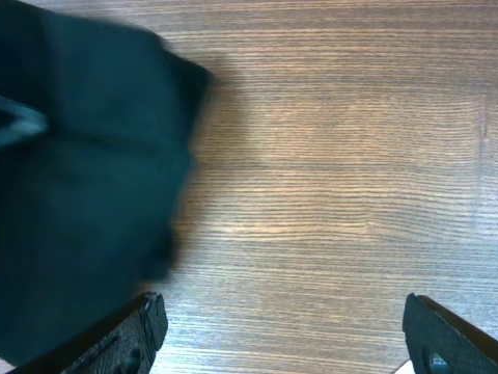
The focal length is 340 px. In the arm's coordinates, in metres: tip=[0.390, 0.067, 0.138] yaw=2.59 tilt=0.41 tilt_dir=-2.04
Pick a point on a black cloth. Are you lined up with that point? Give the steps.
Black cloth: at (66, 198)
Spot straight below the gripper: (292, 231)
Gap right in the image: about -0.169 m
Gap up in the image: about 0.023 m
Image right, in the arm's axes = (cos(yaw), sin(yaw)) = (cos(2.59), sin(2.59)) = (-0.852, 0.524)
Image up, in the arm's axes = (-sin(yaw), cos(yaw)) = (-0.524, -0.852)
Move = gap right * image right + gap up * image up = -0.169 * (-0.852, 0.524) + 0.023 * (-0.524, -0.852) = (0.132, -0.108) m
Goal = tip + move = (0.390, 0.067) + (0.132, -0.108) = (0.522, -0.041) m
Length of the move = sqrt(0.132^2 + (-0.108)^2) = 0.171 m
Lined up (within 0.02 m)? 0.171 >= 0.02, so no
